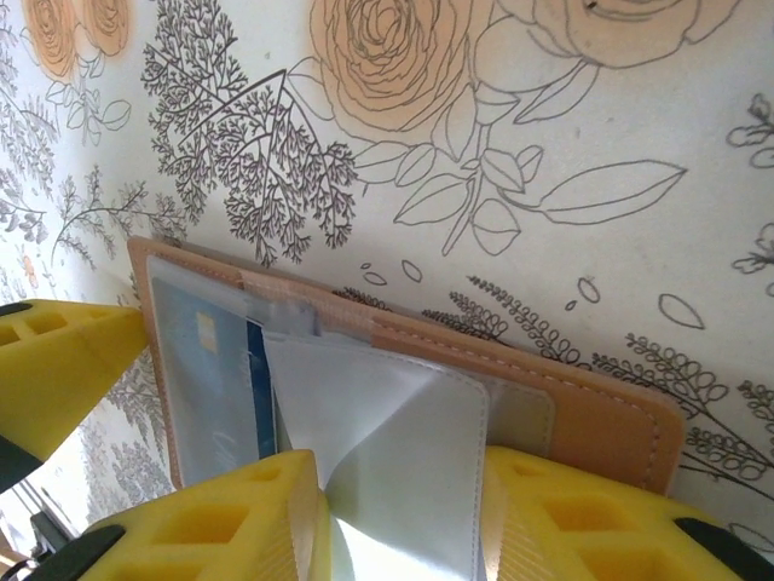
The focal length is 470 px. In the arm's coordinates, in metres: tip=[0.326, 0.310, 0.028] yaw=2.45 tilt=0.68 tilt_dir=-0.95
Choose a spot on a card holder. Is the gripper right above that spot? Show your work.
Card holder: pixel (581, 387)
Spot straight below the gripper: (421, 449)
Error right in the picture ≈ 0.030 m
Error up in the picture ≈ 0.022 m
Picture right, in the arm's axes = (cos(yaw), sin(yaw)) = (cos(2.45), sin(2.45)) = (-0.770, 0.638)
Picture up, in the arm's axes = (-sin(yaw), cos(yaw)) = (-0.638, -0.770)
Move = error right · picture right + error up · picture up = 0.030 · (-0.770, 0.638) + 0.022 · (-0.638, -0.770) = (-0.037, 0.002) m
Target = tip + move = (0.326, 0.310) + (-0.037, 0.002) = (0.289, 0.312) m
Distance to move = √((-0.037)² + 0.002²) = 0.037 m
Lined up (within 0.02 m)? 0.037 ≥ 0.02, so no
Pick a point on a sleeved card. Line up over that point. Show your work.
Sleeved card: pixel (206, 375)
Spot straight below the gripper: (421, 449)
Error right in the picture ≈ -0.079 m
Error up in the picture ≈ -0.005 m (measured parallel to the ground, though from here the point appears above the landing spot)
Picture right, in the arm's axes = (cos(yaw), sin(yaw)) = (cos(2.45), sin(2.45)) = (-0.770, 0.638)
Picture up, in the arm's axes = (-sin(yaw), cos(yaw)) = (-0.638, -0.770)
Move = error right · picture right + error up · picture up = -0.079 · (-0.770, 0.638) + (-0.005) · (-0.638, -0.770) = (0.064, -0.047) m
Target = tip + move = (0.326, 0.310) + (0.064, -0.047) = (0.390, 0.263) m
Distance to move = √(0.064² + (-0.047)²) = 0.079 m
Lined up to begin with (within 0.02 m)? 0.079 ≥ 0.02, so no
